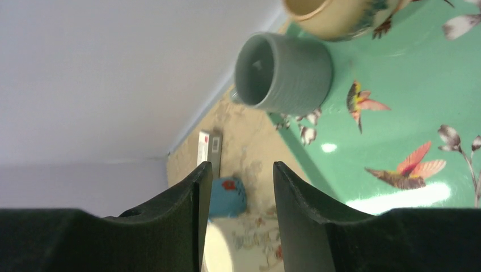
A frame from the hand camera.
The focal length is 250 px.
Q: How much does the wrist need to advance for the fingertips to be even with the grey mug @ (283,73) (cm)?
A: 13.5 centimetres
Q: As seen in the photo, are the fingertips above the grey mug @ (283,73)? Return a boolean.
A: False
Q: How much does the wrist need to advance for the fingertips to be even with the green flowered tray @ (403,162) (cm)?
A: 4.7 centimetres
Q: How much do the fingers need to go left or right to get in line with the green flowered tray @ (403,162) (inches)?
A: Right: 6.0 inches
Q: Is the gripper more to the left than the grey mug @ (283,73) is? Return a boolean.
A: True
